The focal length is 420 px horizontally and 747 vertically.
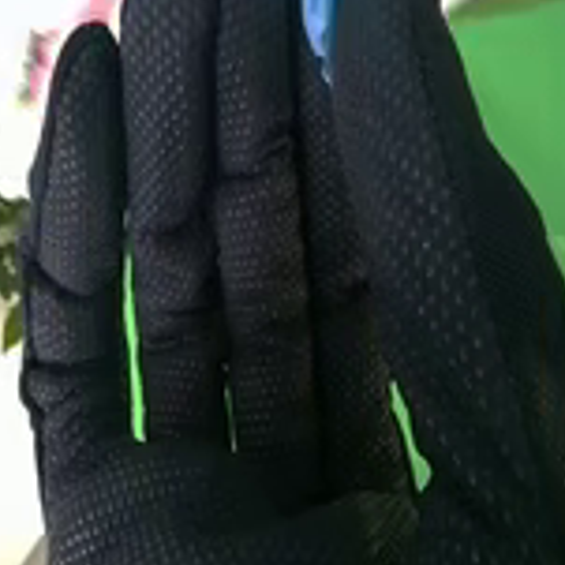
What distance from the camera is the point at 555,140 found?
3.727ft

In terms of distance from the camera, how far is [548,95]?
1117 millimetres

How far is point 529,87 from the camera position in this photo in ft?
3.643

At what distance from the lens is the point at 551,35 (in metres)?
1.099

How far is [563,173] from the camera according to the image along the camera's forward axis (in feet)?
3.776
